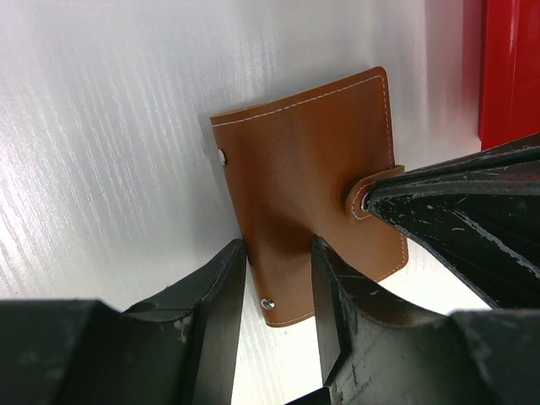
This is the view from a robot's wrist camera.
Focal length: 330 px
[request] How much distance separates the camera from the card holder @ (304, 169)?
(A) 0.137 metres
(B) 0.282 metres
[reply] A
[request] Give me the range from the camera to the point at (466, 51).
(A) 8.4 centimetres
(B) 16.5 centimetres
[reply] B
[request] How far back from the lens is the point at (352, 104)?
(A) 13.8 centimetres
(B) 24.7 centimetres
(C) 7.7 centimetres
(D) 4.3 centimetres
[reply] A
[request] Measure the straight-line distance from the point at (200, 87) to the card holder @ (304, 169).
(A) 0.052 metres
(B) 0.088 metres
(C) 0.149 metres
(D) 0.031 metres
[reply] A
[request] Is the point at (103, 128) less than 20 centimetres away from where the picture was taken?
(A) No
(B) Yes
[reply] B
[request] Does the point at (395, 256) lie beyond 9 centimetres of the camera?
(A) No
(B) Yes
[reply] B
